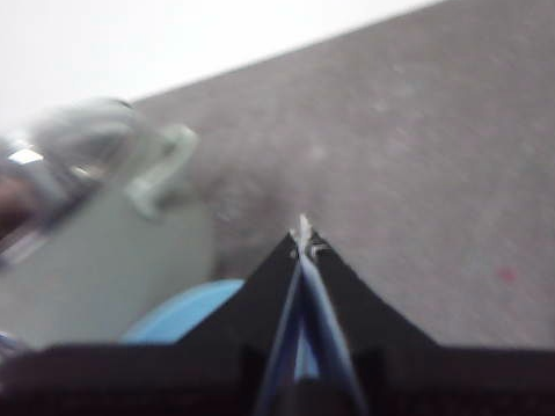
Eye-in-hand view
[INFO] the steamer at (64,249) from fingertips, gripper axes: 13.0 cm left; 8.5 cm down; 13.1 cm forward
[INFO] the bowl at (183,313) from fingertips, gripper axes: 7.2 cm left; 13.9 cm down; 14.4 cm forward
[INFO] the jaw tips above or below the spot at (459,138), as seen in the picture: below
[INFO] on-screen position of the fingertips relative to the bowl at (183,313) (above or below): above
